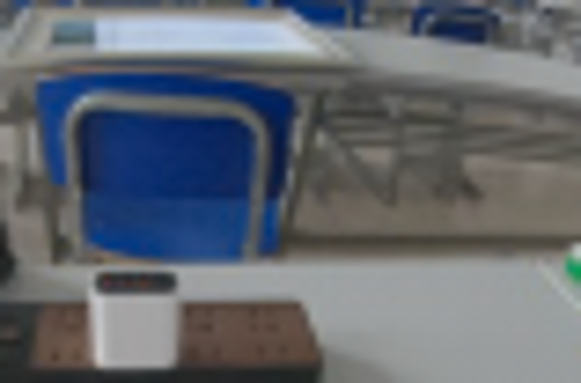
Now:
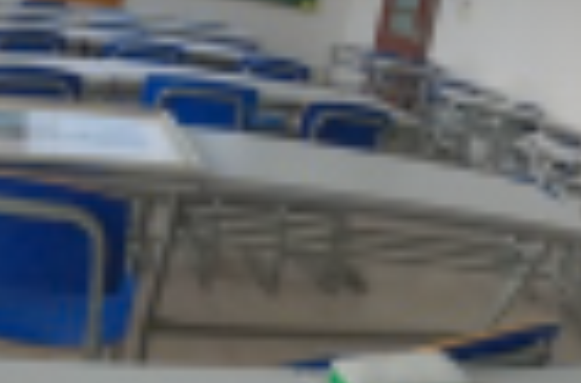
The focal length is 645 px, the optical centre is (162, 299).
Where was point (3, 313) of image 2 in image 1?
[142, 232]
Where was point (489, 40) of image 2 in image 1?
out of view
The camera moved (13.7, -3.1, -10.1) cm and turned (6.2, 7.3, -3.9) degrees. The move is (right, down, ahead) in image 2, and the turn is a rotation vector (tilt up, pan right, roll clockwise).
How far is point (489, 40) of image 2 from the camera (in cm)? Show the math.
Same point in image 1: out of view, so can't triangulate
Estimated depth ≈ 473.4 cm
